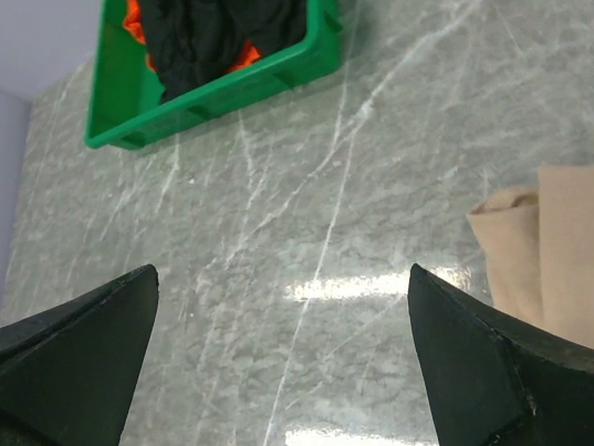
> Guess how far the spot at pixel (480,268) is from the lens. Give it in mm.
312 millimetres
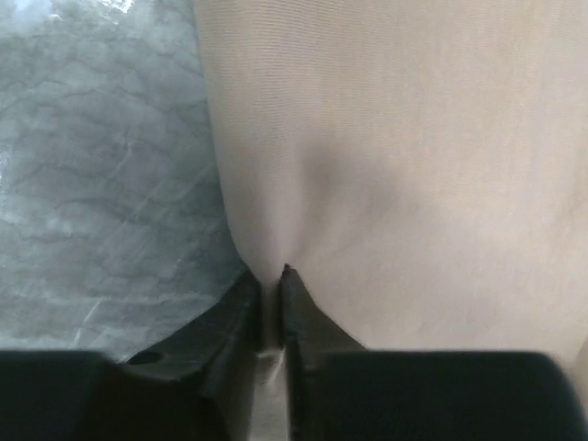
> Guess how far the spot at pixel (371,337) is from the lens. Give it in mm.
170 millimetres
